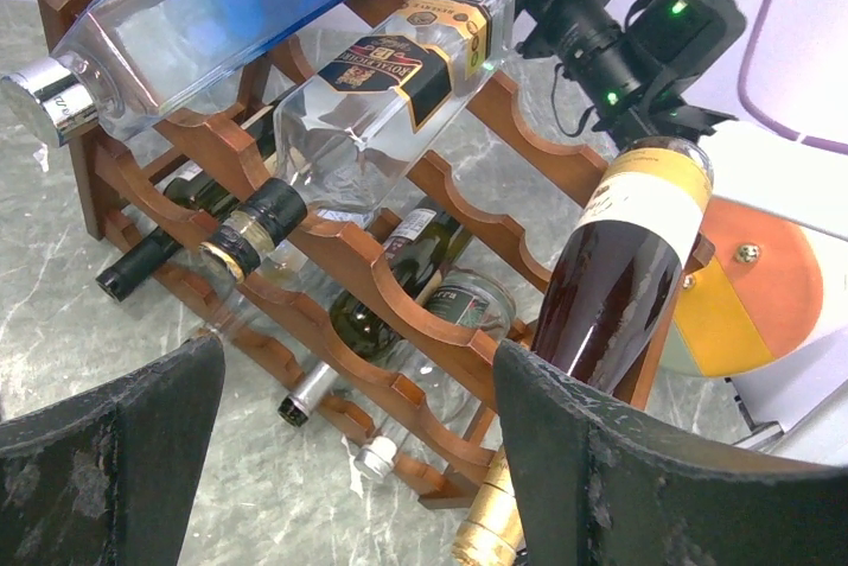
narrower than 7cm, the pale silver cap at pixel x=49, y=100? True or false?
True

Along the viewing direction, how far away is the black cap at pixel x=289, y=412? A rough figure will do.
46cm

